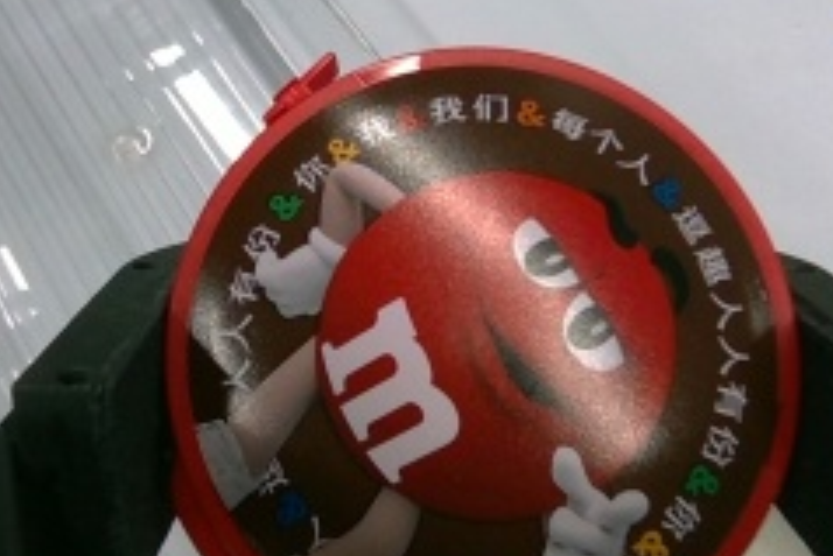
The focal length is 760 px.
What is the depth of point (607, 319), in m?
0.070
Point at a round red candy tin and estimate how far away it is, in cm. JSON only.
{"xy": [484, 337], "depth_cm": 6.9}
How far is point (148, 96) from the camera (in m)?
0.317
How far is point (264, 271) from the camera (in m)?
0.071
